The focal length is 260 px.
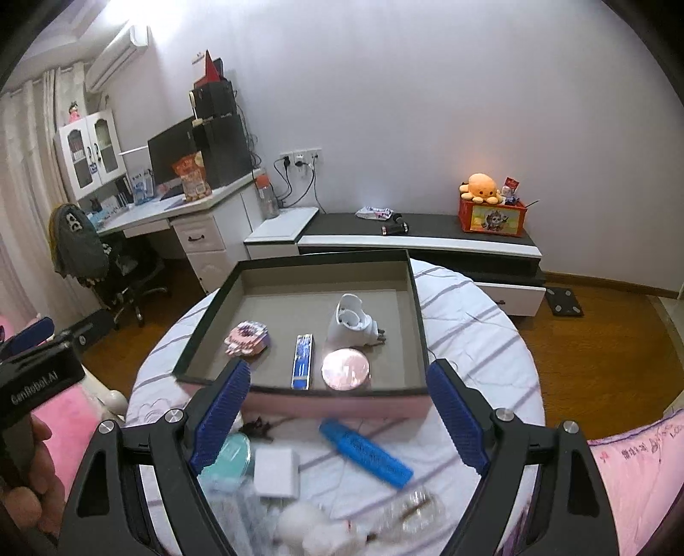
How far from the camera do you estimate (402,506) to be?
16.8cm

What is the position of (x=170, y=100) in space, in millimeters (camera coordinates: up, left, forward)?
(1327, 1150, 1169)

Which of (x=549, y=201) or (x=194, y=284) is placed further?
(x=194, y=284)

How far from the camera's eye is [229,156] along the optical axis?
115.8 centimetres

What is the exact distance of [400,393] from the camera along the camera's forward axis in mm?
212

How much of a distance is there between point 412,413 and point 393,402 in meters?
0.03

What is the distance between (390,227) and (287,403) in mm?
1054

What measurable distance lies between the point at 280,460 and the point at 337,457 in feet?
0.18

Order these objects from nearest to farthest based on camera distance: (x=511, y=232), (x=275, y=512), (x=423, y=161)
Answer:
(x=275, y=512)
(x=511, y=232)
(x=423, y=161)

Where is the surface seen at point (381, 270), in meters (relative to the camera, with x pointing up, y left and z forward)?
(0.035, -0.068, 0.400)

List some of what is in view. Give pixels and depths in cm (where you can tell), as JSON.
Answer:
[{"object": "white plug", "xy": [350, 322]}, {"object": "tray", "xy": [417, 325], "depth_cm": 28.7}, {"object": "blue marker", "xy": [365, 447], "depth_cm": 21.3}, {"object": "table", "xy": [483, 342], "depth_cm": 29.3}]

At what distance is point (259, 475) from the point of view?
193mm

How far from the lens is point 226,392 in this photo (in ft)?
0.28

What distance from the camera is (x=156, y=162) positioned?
131.5 cm

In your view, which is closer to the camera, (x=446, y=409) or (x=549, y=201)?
(x=446, y=409)

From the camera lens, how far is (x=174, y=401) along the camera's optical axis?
27.9cm

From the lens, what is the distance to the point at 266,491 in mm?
180

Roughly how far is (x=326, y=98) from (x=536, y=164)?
1159mm
